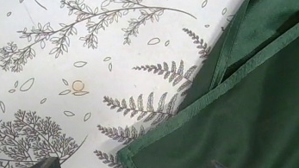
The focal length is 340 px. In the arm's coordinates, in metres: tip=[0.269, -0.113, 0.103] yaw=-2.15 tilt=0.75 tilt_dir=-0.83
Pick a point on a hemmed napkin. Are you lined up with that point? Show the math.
Hemmed napkin: pixel (296, 106)
Spot straight below the gripper: (103, 133)
Offset right in the picture ≈ 0.131 m
Offset up in the picture ≈ 0.019 m
Picture right, in the arm's axes = (cos(yaw), sin(yaw)) = (cos(-2.15), sin(-2.15)) = (-0.547, -0.837)
Picture up, in the arm's axes = (-sin(yaw), cos(yaw)) = (0.837, -0.547)
Move = offset right * picture right + offset up * picture up = 0.131 * (-0.547, -0.837) + 0.019 * (0.837, -0.547) = (-0.056, -0.120) m
Target = tip + move = (0.269, -0.113) + (-0.056, -0.120) = (0.213, -0.233) m
Length of the move = sqrt((-0.056)^2 + (-0.120)^2) = 0.132 m
Lined up (within 0.02 m)? 0.132 >= 0.02, so no
